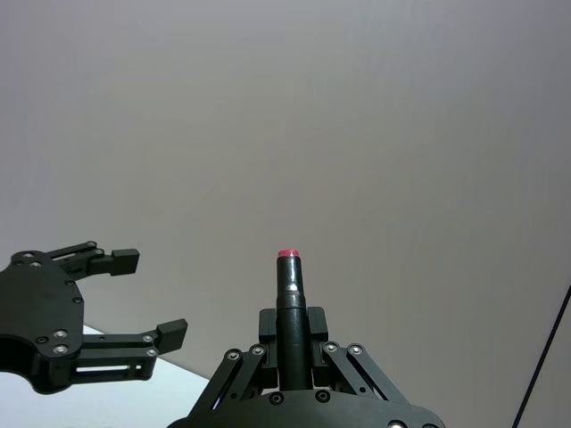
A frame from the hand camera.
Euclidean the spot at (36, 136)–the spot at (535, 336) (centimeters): 64.5
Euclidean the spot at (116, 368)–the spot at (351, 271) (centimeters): 25.7
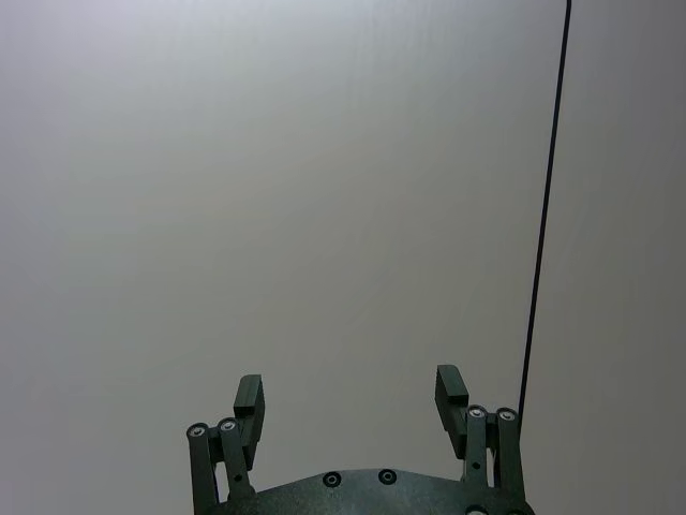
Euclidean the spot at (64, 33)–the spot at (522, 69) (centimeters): 52.9
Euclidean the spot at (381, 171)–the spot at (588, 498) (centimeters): 33.0
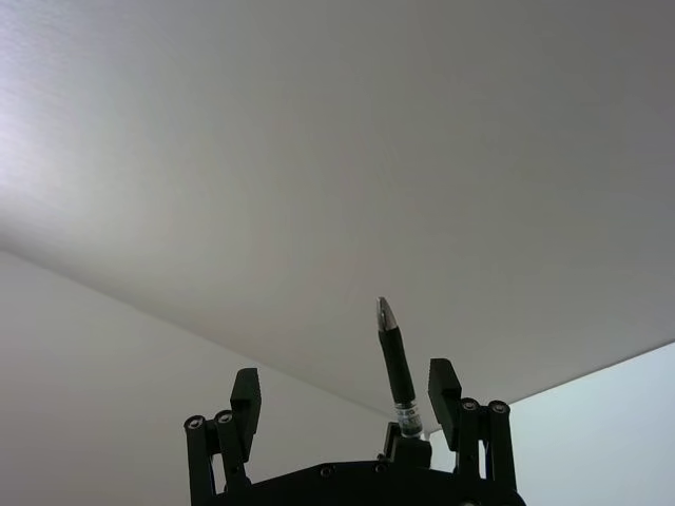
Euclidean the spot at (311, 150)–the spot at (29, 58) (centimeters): 28.0
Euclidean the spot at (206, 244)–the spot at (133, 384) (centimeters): 45.7
